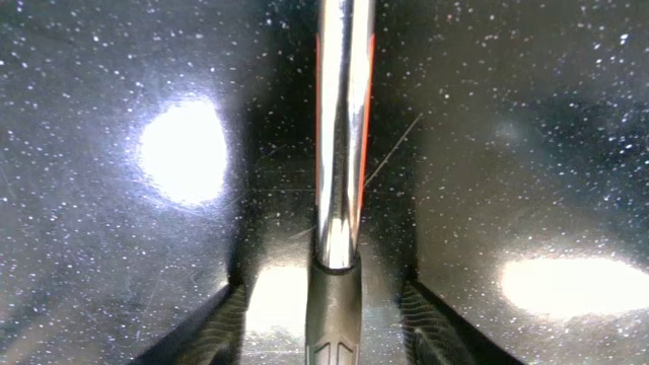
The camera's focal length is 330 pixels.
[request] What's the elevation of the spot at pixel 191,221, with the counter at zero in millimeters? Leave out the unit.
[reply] 0
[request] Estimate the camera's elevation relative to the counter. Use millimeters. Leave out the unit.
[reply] 78
